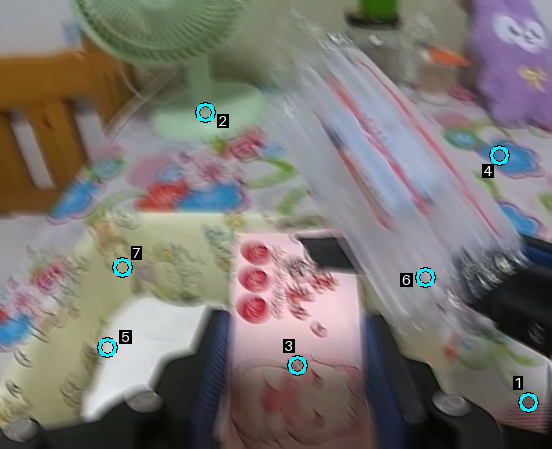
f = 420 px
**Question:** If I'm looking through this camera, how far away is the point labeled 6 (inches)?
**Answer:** Roughly 4.1 inches from the viewpoint.

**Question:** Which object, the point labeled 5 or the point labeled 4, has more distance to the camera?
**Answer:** The more distant is the point labeled 4.

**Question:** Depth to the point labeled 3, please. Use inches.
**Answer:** 4.4 inches from the camera.

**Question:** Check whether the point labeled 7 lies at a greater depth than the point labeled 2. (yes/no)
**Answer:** no

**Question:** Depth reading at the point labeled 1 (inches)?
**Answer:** About 9.0 inches.

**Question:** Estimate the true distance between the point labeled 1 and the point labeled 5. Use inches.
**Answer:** 10.4 inches or so.

